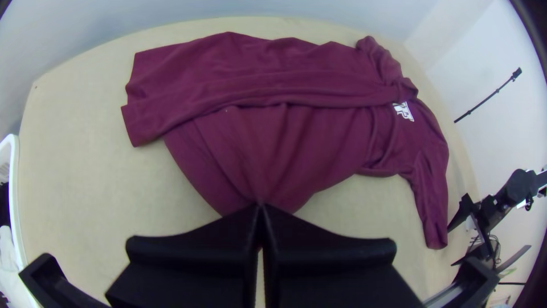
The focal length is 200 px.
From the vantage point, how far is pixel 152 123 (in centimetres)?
19.5

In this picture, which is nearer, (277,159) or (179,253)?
(179,253)

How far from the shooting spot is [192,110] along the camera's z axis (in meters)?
0.197

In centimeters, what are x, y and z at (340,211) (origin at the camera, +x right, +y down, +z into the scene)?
(9.9, 6.6, 22.0)

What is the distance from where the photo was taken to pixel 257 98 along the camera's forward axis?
233mm

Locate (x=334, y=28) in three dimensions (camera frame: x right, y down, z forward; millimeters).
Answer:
(198, -341, 409)

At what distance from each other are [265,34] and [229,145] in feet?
0.811

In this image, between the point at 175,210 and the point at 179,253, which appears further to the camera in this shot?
the point at 175,210

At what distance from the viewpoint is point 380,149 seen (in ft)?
0.856

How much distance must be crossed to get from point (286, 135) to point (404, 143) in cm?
24.7

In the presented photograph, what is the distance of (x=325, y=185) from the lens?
0.728 feet

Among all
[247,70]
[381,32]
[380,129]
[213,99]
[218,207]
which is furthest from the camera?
[381,32]

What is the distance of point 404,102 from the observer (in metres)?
0.356

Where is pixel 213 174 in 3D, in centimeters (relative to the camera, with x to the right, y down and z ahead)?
(-4.4, 1.6, 18.4)

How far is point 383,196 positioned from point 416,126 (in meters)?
0.231

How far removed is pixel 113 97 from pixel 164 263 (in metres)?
0.260

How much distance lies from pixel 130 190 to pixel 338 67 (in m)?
0.364

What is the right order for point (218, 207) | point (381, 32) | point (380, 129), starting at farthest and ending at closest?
point (381, 32) > point (380, 129) > point (218, 207)

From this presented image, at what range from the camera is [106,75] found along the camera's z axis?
0.690ft

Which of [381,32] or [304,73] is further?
[381,32]

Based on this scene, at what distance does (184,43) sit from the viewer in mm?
248

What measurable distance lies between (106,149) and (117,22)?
1.175 ft

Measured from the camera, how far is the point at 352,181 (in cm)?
24.1
